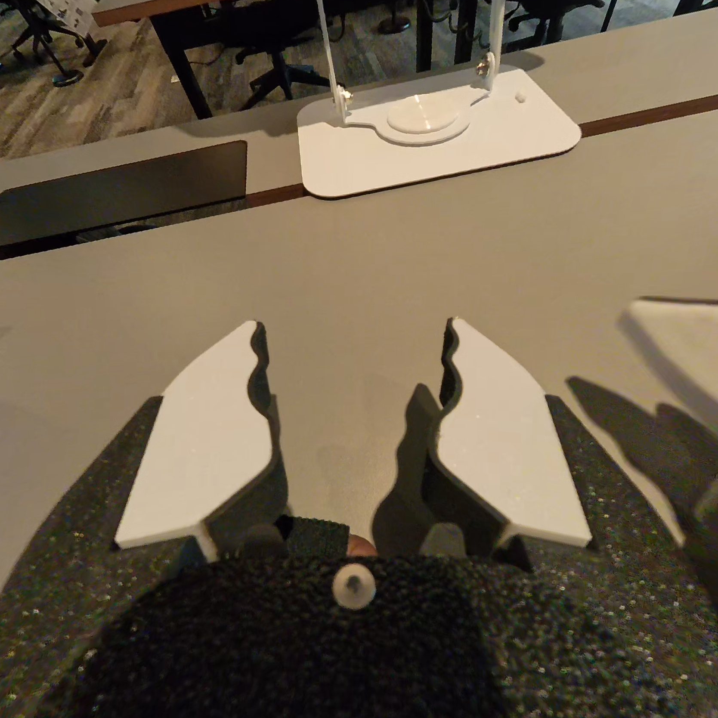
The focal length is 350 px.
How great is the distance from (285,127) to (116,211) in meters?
0.18

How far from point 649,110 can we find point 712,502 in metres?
0.35

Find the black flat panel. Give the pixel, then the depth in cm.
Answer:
(114, 198), 31.2 cm

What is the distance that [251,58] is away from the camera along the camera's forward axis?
260.1 cm

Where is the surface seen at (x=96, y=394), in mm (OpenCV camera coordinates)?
(-155, 21, 205)

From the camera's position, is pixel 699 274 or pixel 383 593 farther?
pixel 699 274

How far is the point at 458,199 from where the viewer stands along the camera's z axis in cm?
25.5

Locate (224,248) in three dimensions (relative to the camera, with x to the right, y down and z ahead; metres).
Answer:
(-0.101, -0.084, 0.259)

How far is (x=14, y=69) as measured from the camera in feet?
10.22

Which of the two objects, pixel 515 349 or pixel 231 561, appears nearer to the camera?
pixel 231 561

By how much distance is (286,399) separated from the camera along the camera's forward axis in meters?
0.19

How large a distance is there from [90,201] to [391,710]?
1.364 feet

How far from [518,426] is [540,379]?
108 mm

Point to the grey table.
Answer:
(347, 261)

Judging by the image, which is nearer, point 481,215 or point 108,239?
point 481,215

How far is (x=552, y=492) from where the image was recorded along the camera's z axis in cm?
6.9

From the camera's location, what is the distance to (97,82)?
2705mm

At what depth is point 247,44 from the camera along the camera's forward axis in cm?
150.6

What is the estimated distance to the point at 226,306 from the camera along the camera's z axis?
229 mm
